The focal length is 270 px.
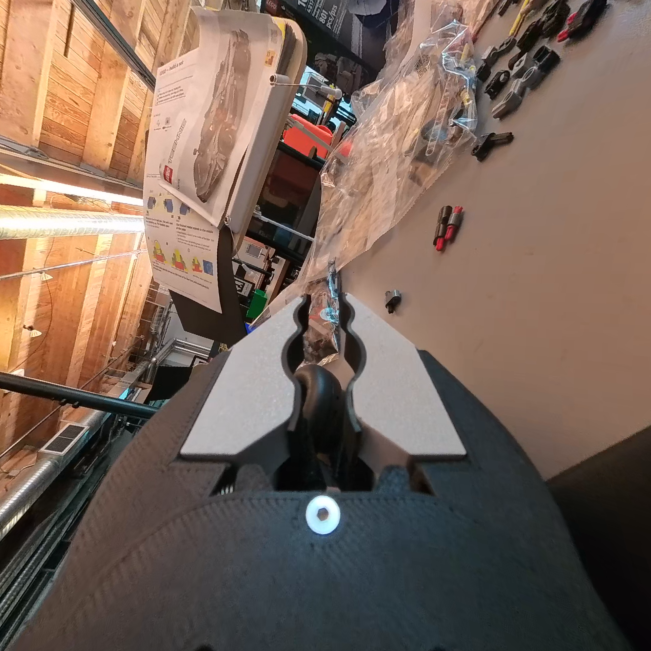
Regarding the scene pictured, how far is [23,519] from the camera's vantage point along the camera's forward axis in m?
4.160

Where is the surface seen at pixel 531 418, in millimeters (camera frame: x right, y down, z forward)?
(77, 35, 103)

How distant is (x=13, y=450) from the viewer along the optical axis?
4.154 meters

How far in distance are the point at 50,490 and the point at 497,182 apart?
7.231m

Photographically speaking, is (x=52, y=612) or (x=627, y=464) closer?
(x=52, y=612)

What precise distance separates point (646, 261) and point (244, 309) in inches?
118.98

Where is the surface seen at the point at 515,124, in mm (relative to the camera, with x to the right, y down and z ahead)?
(117, -124, 169)

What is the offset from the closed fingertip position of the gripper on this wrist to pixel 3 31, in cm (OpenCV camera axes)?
(-276.5, -251.1, 219.1)

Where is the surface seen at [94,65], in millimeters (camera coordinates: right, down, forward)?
(-2812, -3163, 3328)

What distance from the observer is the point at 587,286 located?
0.333 feet

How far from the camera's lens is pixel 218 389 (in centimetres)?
7.9

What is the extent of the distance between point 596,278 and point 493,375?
52 mm

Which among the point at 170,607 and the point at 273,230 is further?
the point at 273,230

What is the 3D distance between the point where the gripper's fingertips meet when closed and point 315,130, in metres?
1.902

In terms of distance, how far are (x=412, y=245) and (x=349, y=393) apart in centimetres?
19.1

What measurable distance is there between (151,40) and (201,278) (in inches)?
237.79

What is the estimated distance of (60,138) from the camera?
322.7 cm

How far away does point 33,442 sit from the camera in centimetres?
454.7

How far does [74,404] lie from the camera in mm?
882

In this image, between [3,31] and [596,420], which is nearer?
[596,420]

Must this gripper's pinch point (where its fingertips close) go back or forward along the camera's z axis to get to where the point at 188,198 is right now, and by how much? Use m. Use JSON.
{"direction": "forward", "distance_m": 0.312}

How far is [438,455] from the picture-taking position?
2.47 inches

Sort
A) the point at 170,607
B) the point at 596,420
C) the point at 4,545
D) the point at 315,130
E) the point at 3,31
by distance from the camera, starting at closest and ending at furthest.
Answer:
the point at 170,607 < the point at 596,420 < the point at 315,130 < the point at 3,31 < the point at 4,545

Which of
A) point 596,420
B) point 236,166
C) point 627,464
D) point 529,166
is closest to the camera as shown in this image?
point 627,464

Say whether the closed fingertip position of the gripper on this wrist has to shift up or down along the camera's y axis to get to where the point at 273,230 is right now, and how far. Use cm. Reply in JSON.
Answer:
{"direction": "up", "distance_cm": 46.4}

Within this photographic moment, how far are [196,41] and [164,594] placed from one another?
7497 millimetres

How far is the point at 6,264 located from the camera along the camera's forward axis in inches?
115.36
